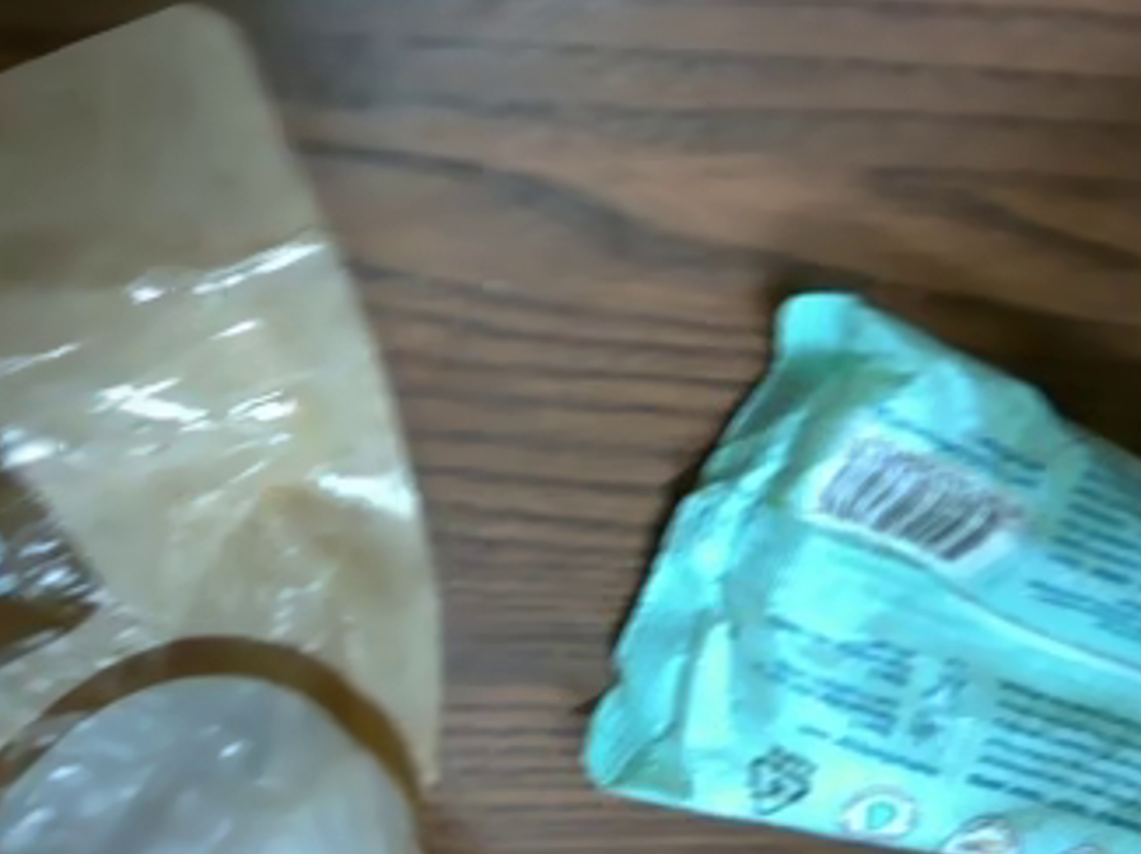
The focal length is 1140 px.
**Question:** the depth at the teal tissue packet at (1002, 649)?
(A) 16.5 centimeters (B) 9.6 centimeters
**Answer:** (A)

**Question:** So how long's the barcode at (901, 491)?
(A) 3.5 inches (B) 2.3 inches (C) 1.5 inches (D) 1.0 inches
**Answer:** (D)

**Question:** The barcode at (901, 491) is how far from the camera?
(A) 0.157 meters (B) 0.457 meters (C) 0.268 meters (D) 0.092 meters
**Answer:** (A)

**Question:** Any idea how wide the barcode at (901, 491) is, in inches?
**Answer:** 0.5 inches

